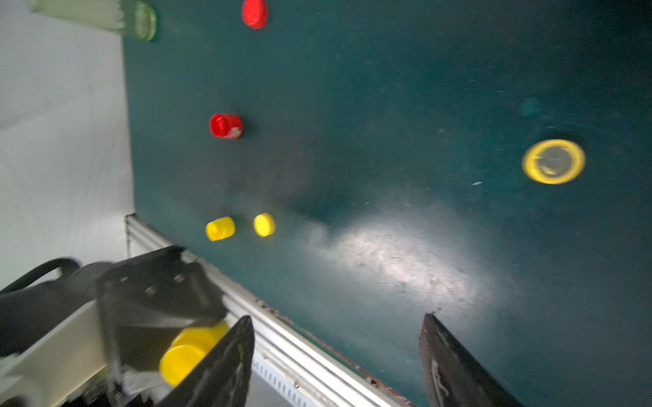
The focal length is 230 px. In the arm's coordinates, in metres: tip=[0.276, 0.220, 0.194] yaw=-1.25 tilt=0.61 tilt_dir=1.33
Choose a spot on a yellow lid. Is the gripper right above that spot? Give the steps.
Yellow lid: at (220, 229)
Spot straight below the gripper: (418, 226)
Gap right in the picture ≈ -0.306 m
Gap up in the picture ≈ -0.043 m
Picture right, in the arm's axes = (cos(yaw), sin(yaw)) = (cos(-1.25), sin(-1.25)) = (0.315, -0.949)
Picture up, in the arm's axes = (-sin(yaw), cos(yaw)) = (0.949, 0.315)
Move = gap right · picture right + gap up · picture up = -0.306 · (0.315, -0.949) + (-0.043) · (0.949, 0.315) = (-0.137, 0.277) m
New position = tip + move = (0.276, 0.220) + (-0.137, 0.277) = (0.139, 0.497) m
Distance to move = √((-0.137)² + 0.277²) = 0.309 m
Lined up (within 0.02 m)? 0.309 ≥ 0.02, so no
